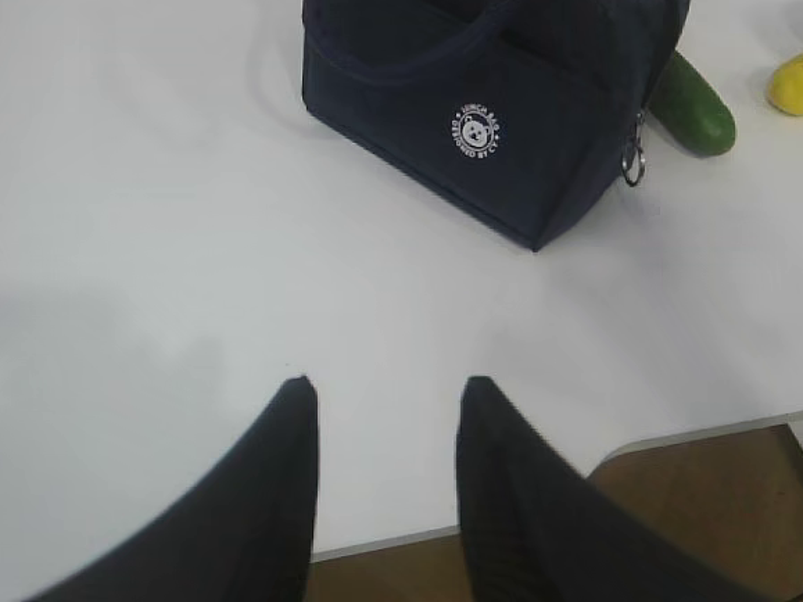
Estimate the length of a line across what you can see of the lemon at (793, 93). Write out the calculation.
Real span ≈ 4.3 cm
Edge pixels: (793, 58), (793, 114)
Span in pixels = 114 − 58 = 56 px
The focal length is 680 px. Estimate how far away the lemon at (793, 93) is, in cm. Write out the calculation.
Depth = focal length × real span / span in pixels = 680 × 4.3 / 56 = 52.2 cm
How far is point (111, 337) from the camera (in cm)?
39.8
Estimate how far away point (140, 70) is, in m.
0.55
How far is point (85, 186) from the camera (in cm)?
46.8
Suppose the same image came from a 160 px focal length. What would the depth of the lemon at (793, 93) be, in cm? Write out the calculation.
Depth = focal length × real span / span in pixels = 160 × 4.3 / 56 = 12.3 cm
